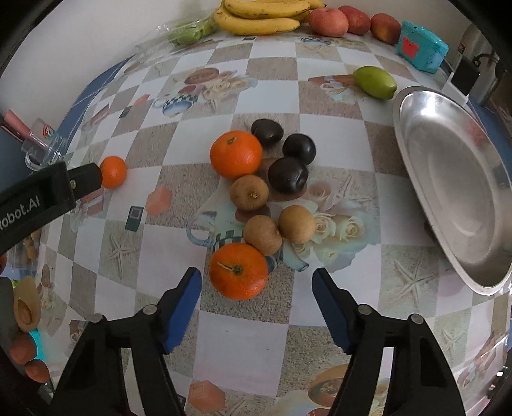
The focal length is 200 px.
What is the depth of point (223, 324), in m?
0.127
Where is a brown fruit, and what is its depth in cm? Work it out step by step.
Pixel: (262, 234)
Endpoints: (247, 222), (280, 246)
Apparent size = √((280 − 247)² + (246 − 222)²) = 41 px
Physical size ≈ 2.6 cm
Distance from the camera = focal length × physical size ÷ apparent size = 200 × 2.6 ÷ 41 = 12.7 cm
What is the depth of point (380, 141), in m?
0.147
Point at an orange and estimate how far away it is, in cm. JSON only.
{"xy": [237, 152], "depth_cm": 12.9}
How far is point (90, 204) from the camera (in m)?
0.183
